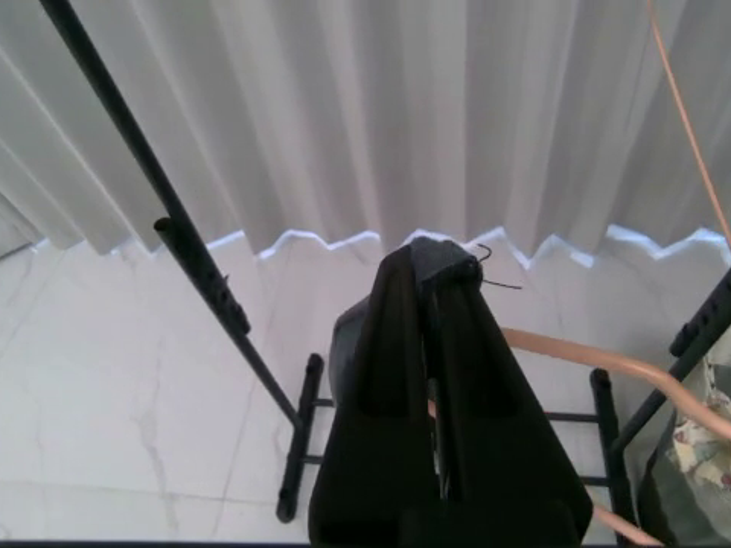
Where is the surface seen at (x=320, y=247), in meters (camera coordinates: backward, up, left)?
(-1.543, 0.082, 0.137)

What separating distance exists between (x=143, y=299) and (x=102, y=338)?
0.515ft

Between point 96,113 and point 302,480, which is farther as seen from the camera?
point 96,113

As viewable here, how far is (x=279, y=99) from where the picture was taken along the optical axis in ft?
3.852

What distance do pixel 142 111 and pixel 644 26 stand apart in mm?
1120

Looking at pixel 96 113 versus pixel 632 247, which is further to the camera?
pixel 632 247

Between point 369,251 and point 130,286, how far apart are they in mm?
743

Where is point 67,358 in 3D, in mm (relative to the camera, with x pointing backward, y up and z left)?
(-1401, -238, 836)

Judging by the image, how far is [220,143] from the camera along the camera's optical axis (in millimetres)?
1276

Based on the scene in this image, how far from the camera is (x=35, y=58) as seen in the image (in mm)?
1124

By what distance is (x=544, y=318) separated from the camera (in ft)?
4.278

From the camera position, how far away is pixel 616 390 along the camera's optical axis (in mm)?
1159

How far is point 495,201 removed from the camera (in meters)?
1.368

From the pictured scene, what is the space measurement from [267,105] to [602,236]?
0.943 m

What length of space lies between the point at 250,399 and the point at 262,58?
813 mm

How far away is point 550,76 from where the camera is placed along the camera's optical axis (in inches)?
40.29

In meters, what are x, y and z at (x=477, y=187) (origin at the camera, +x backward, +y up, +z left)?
(-1.308, 0.227, -0.298)

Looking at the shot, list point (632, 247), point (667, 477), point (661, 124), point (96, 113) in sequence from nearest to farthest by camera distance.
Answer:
point (667, 477) < point (661, 124) < point (96, 113) < point (632, 247)

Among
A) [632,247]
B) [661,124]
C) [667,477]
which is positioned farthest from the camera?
[632,247]

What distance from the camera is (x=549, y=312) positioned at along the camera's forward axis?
1315 mm

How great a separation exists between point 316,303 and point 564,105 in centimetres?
81.1

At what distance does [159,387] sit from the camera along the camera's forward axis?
1.312 m

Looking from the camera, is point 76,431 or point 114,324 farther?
point 114,324
